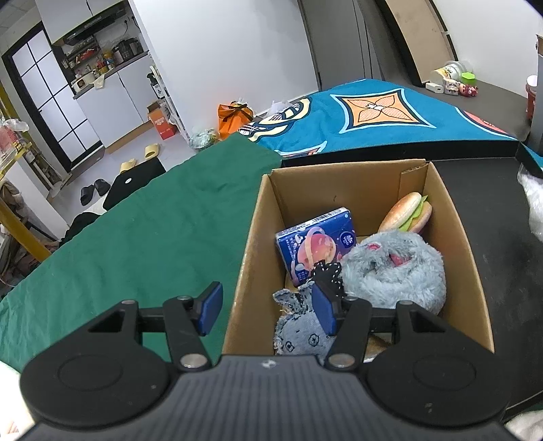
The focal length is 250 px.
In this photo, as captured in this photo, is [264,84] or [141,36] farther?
[141,36]

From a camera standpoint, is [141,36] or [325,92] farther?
[141,36]

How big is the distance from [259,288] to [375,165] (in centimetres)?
13.7

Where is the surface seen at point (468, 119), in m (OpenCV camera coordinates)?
(0.388, -0.205, 0.339)

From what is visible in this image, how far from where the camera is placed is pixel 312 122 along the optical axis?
453 millimetres

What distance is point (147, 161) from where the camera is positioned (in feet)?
3.646

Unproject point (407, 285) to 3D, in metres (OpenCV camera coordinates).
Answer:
(0.086, 0.036, 0.134)

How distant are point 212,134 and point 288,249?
1206 millimetres

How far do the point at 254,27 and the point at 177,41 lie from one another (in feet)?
1.442

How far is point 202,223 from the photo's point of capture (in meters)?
0.360

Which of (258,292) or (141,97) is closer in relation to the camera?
(258,292)

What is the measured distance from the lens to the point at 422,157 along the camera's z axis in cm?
30.1

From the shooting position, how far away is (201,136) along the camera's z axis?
125.0cm

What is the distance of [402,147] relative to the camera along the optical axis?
300mm

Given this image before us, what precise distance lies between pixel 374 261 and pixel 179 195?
354 mm

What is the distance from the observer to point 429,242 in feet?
0.595

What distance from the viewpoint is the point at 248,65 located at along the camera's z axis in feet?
4.089

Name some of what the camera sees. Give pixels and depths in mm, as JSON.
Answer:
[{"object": "blue tissue pack", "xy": [317, 244], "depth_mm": 214}, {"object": "soft hamburger", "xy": [405, 215], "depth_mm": 177}, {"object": "cardboard box", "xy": [257, 217], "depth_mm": 188}, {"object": "grey plush toy", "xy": [393, 271], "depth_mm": 150}]
